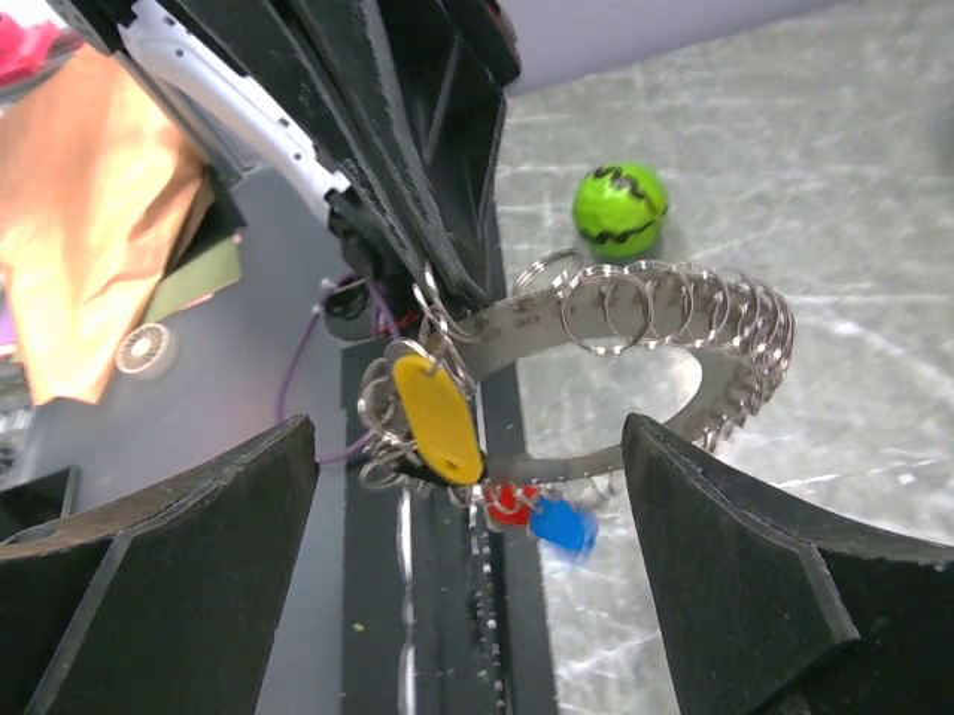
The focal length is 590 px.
1. To slide the yellow key at (438, 416) horizontally in the image until it touches the green ball, which way does the yellow key at (438, 416) move, left or right?
Options: right | left
right
2. In a Ken Burns effect going from the green ball to the yellow key at (438, 416), does the view drift left or right?
Options: right | left
left
3. If y increases upward from the bottom of the image, is the y of the green ball minus the y of the yellow key at (438, 416) positive or negative?
Options: positive | negative
positive
4. A shout from the camera bounces off each object. Which of the yellow key at (438, 416) or the green ball sends its echo back slower?
Options: the green ball | the yellow key
the green ball
5. Suppose the image is mirrored top-to-bottom; is the green ball then positioned lower in it than the yellow key at (438, 416)?
Options: yes | no
yes
